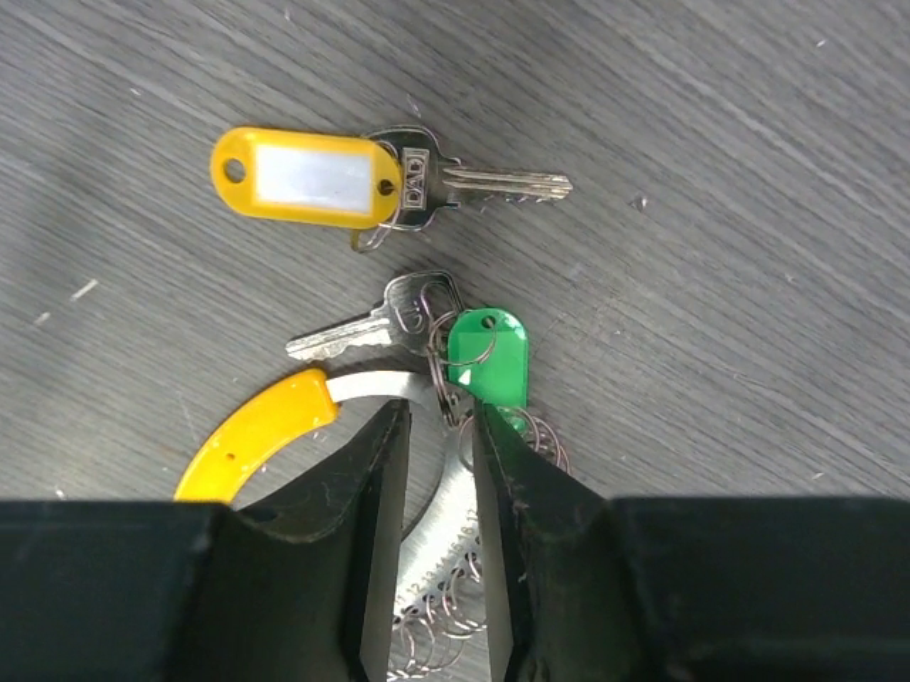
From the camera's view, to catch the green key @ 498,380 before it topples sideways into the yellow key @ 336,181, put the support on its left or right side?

Left

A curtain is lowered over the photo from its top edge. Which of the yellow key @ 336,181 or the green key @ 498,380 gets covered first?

The yellow key

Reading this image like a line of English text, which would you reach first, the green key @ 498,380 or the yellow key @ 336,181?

The yellow key

